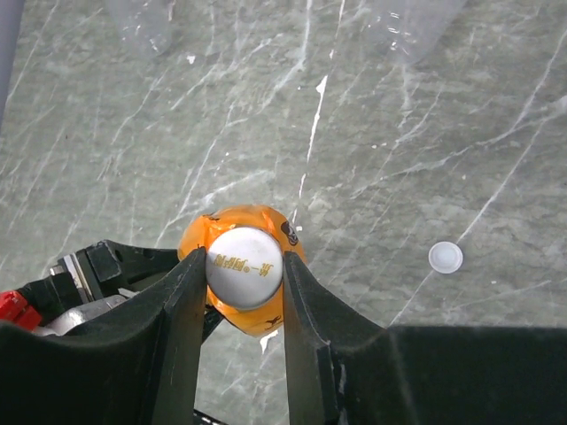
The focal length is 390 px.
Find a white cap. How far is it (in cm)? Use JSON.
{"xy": [245, 258], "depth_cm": 13.9}
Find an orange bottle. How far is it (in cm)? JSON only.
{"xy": [245, 235], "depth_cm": 14.3}
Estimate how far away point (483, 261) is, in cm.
37.8
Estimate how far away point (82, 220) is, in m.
0.551
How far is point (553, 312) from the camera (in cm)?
35.7
